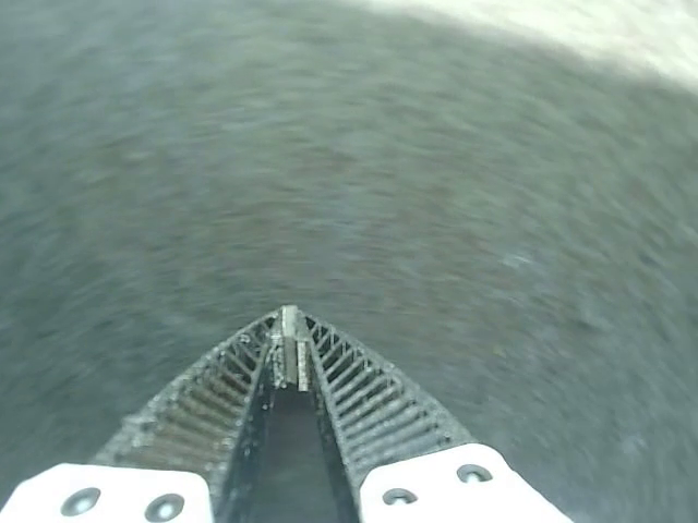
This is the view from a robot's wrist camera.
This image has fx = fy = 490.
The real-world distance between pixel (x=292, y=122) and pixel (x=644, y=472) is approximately 133 mm.
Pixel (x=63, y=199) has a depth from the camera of 130 mm.
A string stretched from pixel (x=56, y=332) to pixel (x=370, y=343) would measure 82 mm.
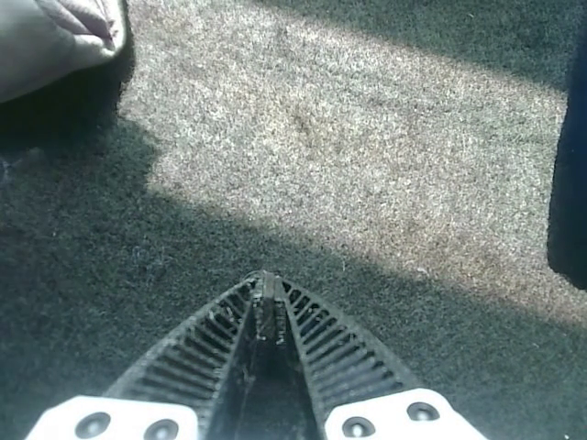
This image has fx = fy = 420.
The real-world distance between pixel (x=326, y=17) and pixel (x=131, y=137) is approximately 88 mm.
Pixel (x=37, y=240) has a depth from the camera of 141 mm.
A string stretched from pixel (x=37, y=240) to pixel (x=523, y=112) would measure 181 mm.
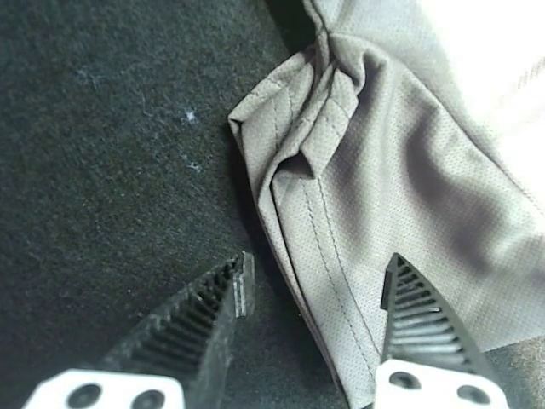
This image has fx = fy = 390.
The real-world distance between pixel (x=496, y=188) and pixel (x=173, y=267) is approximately 119 mm.
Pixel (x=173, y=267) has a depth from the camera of 147 mm.
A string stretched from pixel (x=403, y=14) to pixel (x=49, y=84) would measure 119 mm.
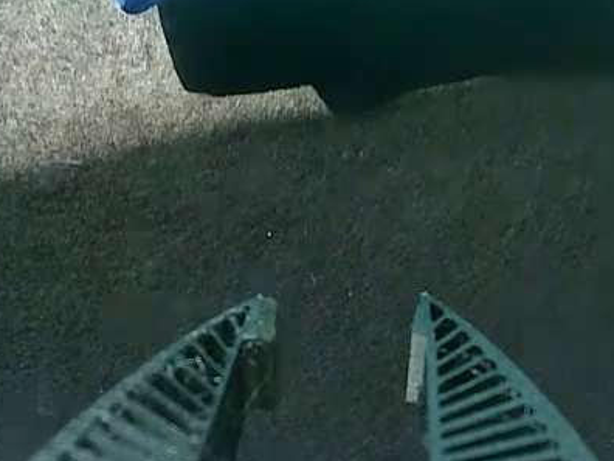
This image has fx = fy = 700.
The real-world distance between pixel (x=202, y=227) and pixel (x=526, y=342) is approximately 117 mm.
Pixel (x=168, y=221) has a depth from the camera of 236 mm.
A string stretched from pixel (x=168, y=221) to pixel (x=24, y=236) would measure 47 mm.
